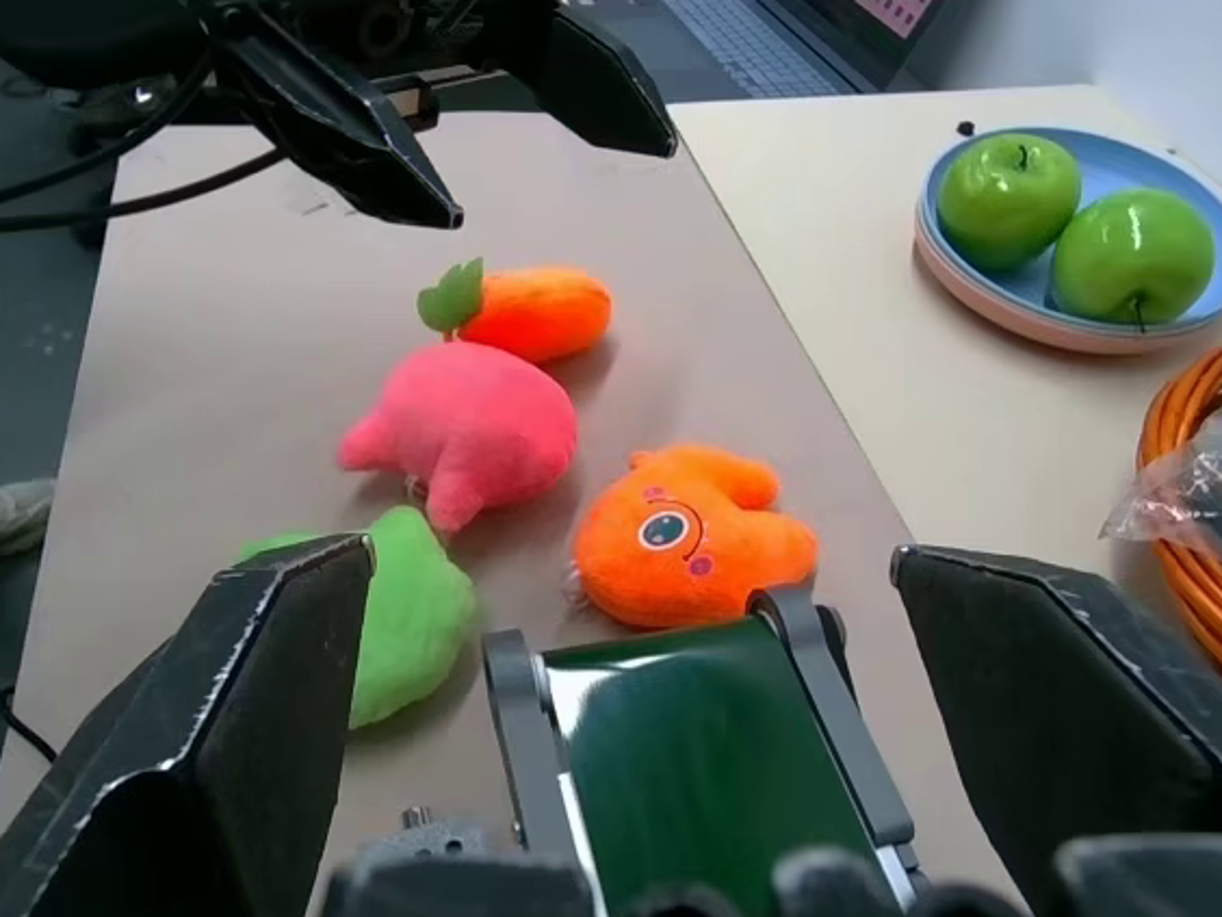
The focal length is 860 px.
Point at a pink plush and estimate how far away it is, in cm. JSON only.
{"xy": [469, 421], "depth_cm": 35.6}
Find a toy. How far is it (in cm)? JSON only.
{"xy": [536, 313], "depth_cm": 41.1}
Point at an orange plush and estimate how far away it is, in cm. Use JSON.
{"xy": [677, 543], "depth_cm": 33.0}
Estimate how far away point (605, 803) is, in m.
0.24
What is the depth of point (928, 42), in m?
0.89
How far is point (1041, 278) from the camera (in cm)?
50.5
